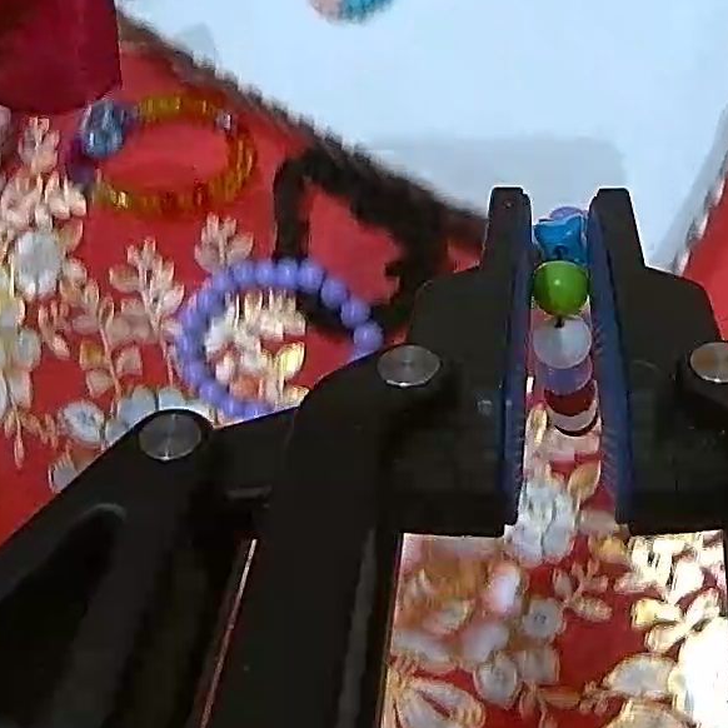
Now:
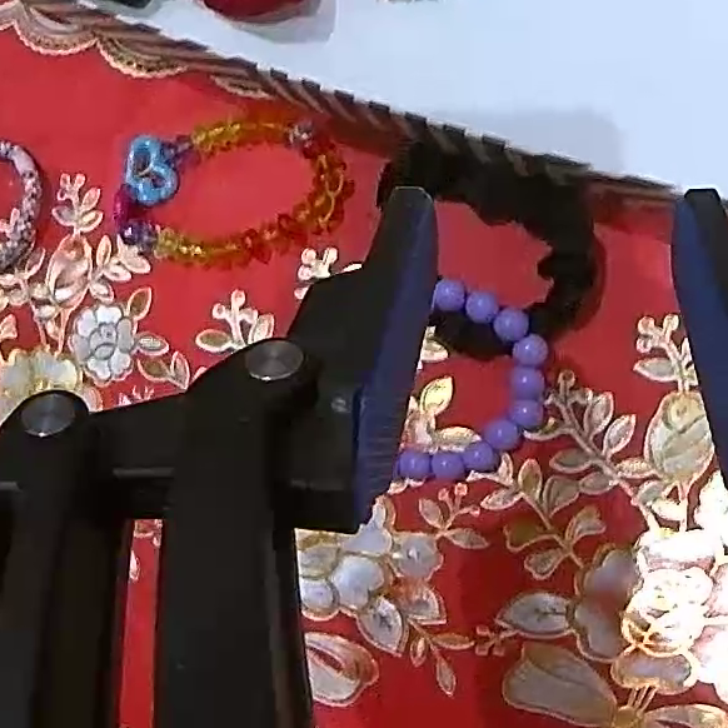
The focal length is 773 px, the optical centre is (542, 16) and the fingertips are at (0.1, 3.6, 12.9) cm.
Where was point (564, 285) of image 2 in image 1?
[406, 289]
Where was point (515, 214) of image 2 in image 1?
[385, 223]
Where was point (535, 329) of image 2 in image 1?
[375, 321]
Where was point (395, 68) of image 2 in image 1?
[313, 77]
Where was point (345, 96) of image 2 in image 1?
[256, 95]
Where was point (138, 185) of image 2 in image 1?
[89, 137]
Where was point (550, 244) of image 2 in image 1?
[401, 251]
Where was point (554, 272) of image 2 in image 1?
[399, 275]
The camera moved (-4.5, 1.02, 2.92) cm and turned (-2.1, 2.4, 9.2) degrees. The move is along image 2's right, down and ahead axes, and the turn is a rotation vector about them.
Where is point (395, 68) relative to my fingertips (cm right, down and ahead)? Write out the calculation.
Same point in image 1: (313, 77)
Lens distortion: small
Without the rotation = (313, 77) rotated by (2.1, -2.4, -9.2) degrees = (289, 88)
Disparity in x = 289 - 395 = -106 px
Pixels from centre = 289 - 542 = -253 px
Depth = (focal length × move right - pixels from centre × move ahead) / disparity = (773 × (-4.5) - (-253) × 2.92) / (-106) = (-3478.5 - (-738.76)) / (-106) = -2739.74 / (-106) = 25.8 cm
Right of the camera = (x - centre x) × depth / focal length = (395 - 542) × 25.8 / 773 = -4.9 cm
Down from the camera = (y - centre y) × depth / focal length = (68 - 16) × 25.8 / 773 = 1.7 cm
From the fingertips = (right, down, depth) - fingertips = (-4.9, 1.7, 25.8) - (0.1, 3.6, 12.9) = (-5.0, -1.9, 12.9) cm
If I closed now, would that point be between the fingertips? no
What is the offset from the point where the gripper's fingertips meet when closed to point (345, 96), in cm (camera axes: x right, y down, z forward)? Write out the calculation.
Same point in image 1: (256, 95)
Lens distortion: too large to triangulate
Depth ≈ 20.6 cm
Right of the camera ≈ -5.4 cm
Down from the camera ≈ 2.2 cm
From the fingertips = (right, down, depth) - fingertips = (-5.4, 2.2, 20.6) - (0.1, 3.6, 12.9) = (-5.5, -1.4, 7.7) cm
If I closed now, would that point be between the fingertips? no
